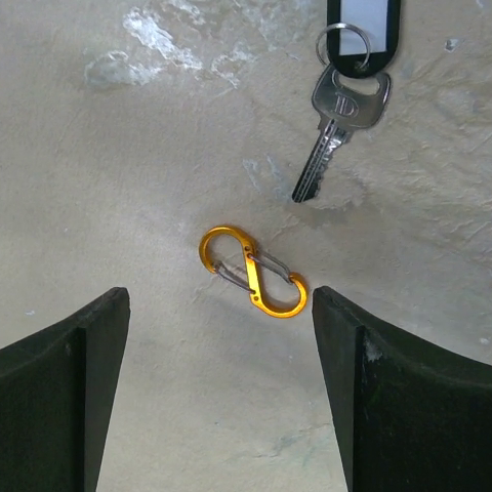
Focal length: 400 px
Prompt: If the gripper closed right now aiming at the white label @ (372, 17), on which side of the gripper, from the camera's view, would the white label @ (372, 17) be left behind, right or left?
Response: right

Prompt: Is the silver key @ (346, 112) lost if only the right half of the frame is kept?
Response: no

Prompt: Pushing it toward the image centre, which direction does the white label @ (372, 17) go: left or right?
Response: left

